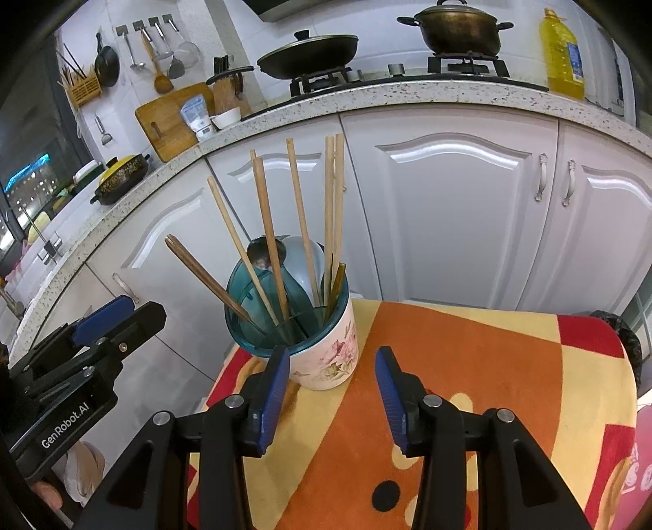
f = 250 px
distance camera to the white flowered utensil cup @ (329, 359)	9 in
est. distance the surface at (349, 308) to the white flowered utensil cup @ (329, 359)	2 in
distance from camera to the surface at (349, 308)	9 in
depth at the surface at (490, 139)	13 in
spatial distance the surface at (261, 185) to the surface at (401, 455)	12 in
distance camera to the surface at (261, 185)	8 in
nearer to lens (the surface at (169, 144) / the surface at (280, 358))	the surface at (280, 358)
the surface at (308, 195) z distance from camera	24 in
